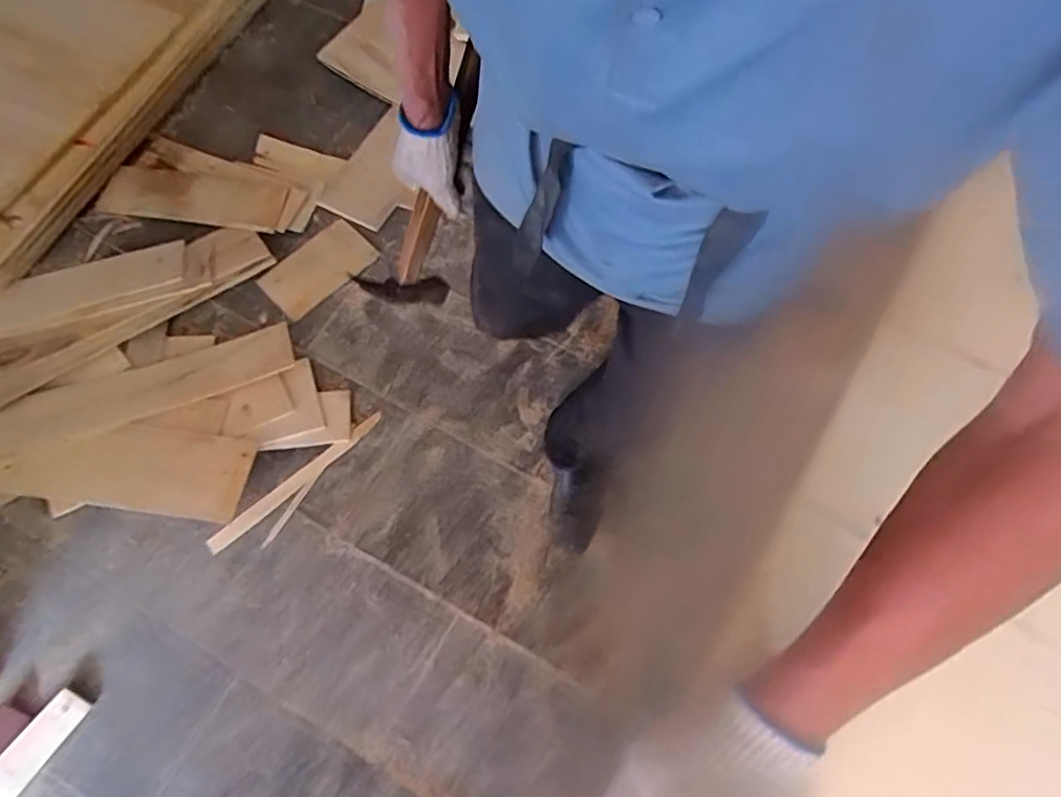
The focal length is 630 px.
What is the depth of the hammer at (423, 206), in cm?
74.5
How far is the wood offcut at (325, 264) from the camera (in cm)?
150.4
